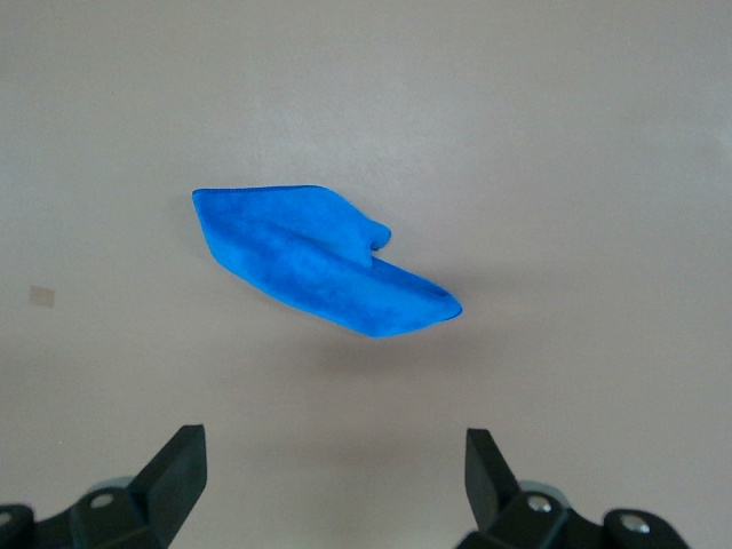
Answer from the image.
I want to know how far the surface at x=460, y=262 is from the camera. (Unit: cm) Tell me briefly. In this image, the depth of the surface at x=460, y=262 is roughly 54.2 cm.
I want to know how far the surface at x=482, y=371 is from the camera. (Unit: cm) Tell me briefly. In this image, the depth of the surface at x=482, y=371 is roughly 56.2 cm.
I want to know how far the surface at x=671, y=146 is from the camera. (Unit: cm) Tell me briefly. In this image, the depth of the surface at x=671, y=146 is roughly 52.1 cm.
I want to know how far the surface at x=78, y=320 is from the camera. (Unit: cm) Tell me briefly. In this image, the depth of the surface at x=78, y=320 is roughly 54.9 cm.
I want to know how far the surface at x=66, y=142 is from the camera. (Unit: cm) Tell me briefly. In this image, the depth of the surface at x=66, y=142 is roughly 51.6 cm.
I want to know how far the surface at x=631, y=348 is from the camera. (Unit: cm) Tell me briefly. In this image, the depth of the surface at x=631, y=348 is roughly 55.8 cm.
